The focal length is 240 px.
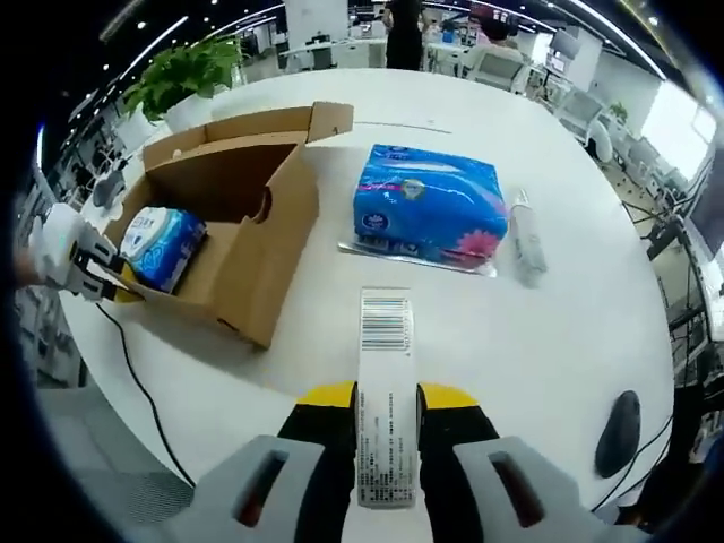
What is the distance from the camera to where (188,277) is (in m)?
0.20

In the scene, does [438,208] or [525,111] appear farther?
[525,111]

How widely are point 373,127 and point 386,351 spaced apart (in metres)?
0.38

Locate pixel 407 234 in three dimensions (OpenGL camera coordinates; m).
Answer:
(0.024, 0.036, -0.202)

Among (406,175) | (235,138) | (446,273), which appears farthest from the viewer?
(235,138)

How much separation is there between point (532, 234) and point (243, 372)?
29.8 centimetres

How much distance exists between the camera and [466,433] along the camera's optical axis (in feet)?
0.21

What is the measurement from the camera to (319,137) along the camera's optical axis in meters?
0.19

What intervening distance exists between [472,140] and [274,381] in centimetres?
44.3

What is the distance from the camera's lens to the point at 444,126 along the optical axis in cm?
37.0

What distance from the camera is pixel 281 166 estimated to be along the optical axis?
14.9 centimetres

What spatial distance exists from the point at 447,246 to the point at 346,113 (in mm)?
206

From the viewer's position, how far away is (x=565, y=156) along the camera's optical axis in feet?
1.22

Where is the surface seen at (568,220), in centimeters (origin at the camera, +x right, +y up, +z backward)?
(27.4, 8.3, -26.0)

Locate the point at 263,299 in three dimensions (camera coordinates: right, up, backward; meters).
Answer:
(-0.085, -0.016, -0.158)

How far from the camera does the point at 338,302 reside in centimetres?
19.8

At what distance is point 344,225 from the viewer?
0.785 feet

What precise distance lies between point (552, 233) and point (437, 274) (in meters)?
0.18

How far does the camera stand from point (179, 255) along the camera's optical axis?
191 mm

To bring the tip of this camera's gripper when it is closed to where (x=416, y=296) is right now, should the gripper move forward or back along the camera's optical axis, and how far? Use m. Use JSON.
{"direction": "forward", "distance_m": 0.074}

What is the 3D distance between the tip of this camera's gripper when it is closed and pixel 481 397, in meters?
0.09

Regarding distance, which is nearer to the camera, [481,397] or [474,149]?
[481,397]

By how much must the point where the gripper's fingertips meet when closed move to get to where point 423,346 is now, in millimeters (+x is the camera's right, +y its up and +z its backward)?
(23, 0, -53)

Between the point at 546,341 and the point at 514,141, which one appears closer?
the point at 546,341

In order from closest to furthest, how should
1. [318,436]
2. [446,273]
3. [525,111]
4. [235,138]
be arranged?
1. [318,436]
2. [446,273]
3. [235,138]
4. [525,111]

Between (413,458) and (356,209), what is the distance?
6.97 inches

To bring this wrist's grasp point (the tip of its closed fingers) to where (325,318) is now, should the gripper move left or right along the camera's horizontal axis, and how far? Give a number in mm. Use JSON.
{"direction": "left", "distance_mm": 56}
